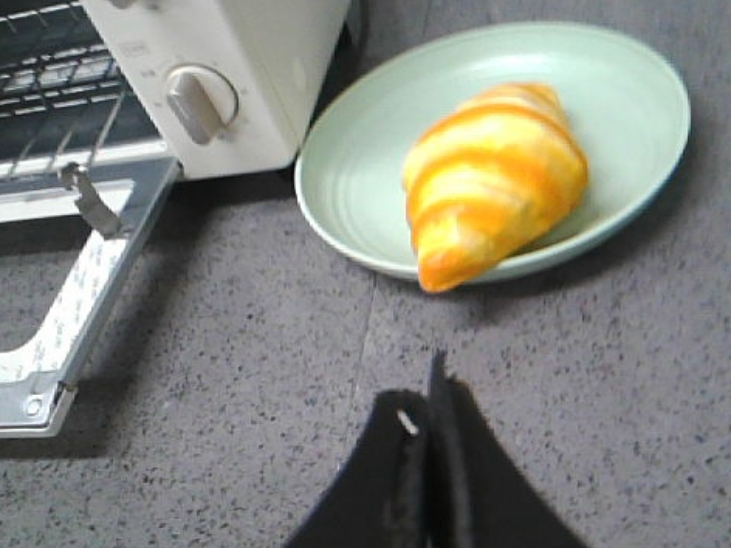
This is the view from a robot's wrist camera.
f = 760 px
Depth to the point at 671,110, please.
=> 0.351 m
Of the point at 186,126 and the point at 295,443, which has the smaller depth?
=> the point at 295,443
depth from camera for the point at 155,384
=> 0.362 m
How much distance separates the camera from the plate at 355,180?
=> 0.411 m
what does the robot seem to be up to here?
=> moving a croissant between a plate and a toaster oven
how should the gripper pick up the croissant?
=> close gently across its narrower middle or end so it doesn't get squashed or slip.
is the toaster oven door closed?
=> no, the door is hanging open.
